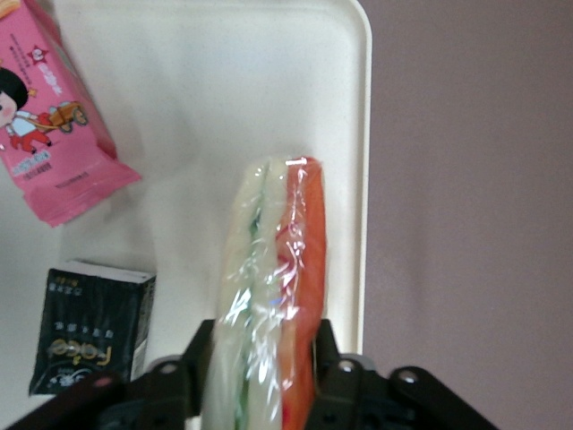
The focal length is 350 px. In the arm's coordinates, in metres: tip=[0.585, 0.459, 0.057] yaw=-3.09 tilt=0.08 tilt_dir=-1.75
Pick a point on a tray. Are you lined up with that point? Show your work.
Tray: pixel (223, 98)
Spot straight below the gripper: (268, 334)
Error right in the image: about -0.028 m
Error up in the image: about 0.123 m
Image right, in the arm's axes = (cos(yaw), sin(yaw)) = (cos(-3.09), sin(-3.09)) = (-0.999, -0.052)
Image up, in the arm's axes = (-sin(yaw), cos(yaw)) = (0.052, -0.999)
Move = error right * image right + error up * image up = -0.028 * (-0.999, -0.052) + 0.123 * (0.052, -0.999) = (0.034, -0.121) m
Target = tip + move = (0.585, 0.459) + (0.034, -0.121) = (0.619, 0.338) m
Distance to move = sqrt(0.034^2 + (-0.121)^2) = 0.126 m
Lined up (within 0.02 m)? 0.126 >= 0.02, so no
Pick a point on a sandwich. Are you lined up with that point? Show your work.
Sandwich: pixel (273, 288)
Spot straight below the gripper: (268, 334)
Error right in the image: about 0.003 m
Error up in the image: about 0.023 m
Image right, in the arm's axes = (cos(yaw), sin(yaw)) = (cos(-3.09), sin(-3.09)) = (-0.999, -0.052)
Image up, in the arm's axes = (-sin(yaw), cos(yaw)) = (0.052, -0.999)
Move = error right * image right + error up * image up = 0.003 * (-0.999, -0.052) + 0.023 * (0.052, -0.999) = (-0.002, -0.023) m
Target = tip + move = (0.585, 0.459) + (-0.002, -0.023) = (0.583, 0.436) m
Distance to move = sqrt((-0.002)^2 + (-0.023)^2) = 0.023 m
Lined up (within 0.02 m)? 0.023 >= 0.02, so no
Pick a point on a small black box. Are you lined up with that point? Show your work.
Small black box: pixel (89, 328)
Spot straight below the gripper: (268, 334)
Error right in the image: about -0.100 m
Error up in the image: about -0.008 m
Image right, in the arm's axes = (cos(yaw), sin(yaw)) = (cos(-3.09), sin(-3.09)) = (-0.999, -0.052)
Image up, in the arm's axes = (-sin(yaw), cos(yaw)) = (0.052, -0.999)
Move = error right * image right + error up * image up = -0.100 * (-0.999, -0.052) + (-0.008) * (0.052, -0.999) = (0.099, 0.013) m
Target = tip + move = (0.585, 0.459) + (0.099, 0.013) = (0.684, 0.472) m
Distance to move = sqrt(0.099^2 + 0.013^2) = 0.100 m
Lined up (within 0.02 m)? 0.100 >= 0.02, so no
